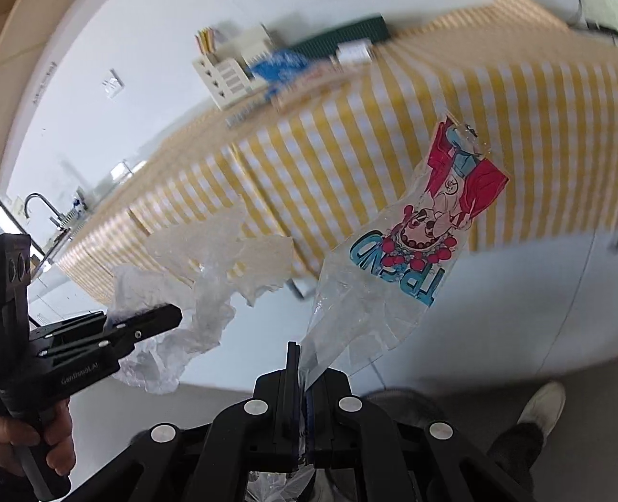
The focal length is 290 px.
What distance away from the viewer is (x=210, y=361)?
30.97 inches

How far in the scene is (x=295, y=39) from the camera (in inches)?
25.17

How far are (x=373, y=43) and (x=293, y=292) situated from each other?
0.58m

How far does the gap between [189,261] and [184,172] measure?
0.13 m

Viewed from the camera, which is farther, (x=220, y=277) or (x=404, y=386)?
(x=404, y=386)

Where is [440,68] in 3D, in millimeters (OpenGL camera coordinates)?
(115, 160, -201)

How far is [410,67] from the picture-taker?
23.8 centimetres

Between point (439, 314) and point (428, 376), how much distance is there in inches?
10.00

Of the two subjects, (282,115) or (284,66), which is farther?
(284,66)

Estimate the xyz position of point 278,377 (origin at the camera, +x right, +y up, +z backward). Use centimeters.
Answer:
(-1.0, -4.2, -9.2)

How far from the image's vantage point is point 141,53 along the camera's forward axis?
0.67 meters

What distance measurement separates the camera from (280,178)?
10.66 inches

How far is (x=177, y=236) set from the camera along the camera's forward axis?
0.21m

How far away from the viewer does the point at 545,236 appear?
249 mm

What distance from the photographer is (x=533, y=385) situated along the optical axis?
548 mm

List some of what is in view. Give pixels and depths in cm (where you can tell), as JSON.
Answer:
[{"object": "clear printed wrapper", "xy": [406, 251]}, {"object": "sink tap", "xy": [48, 203]}, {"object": "bag", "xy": [196, 289], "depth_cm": 19.4}]

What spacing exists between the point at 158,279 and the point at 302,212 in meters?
0.15

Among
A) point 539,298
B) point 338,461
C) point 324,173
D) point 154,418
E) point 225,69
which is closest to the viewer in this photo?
point 338,461
